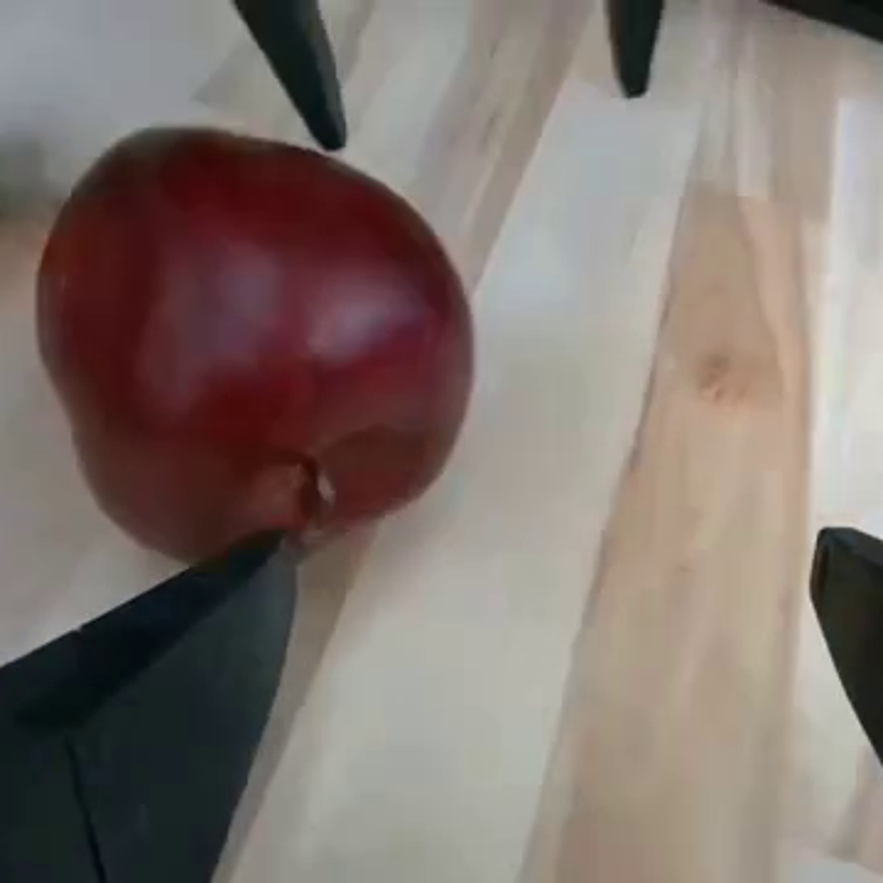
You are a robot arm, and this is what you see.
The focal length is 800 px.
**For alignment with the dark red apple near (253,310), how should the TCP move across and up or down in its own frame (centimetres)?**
left: 4.3 / up: 3.4

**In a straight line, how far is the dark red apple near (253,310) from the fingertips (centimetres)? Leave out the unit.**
5.6

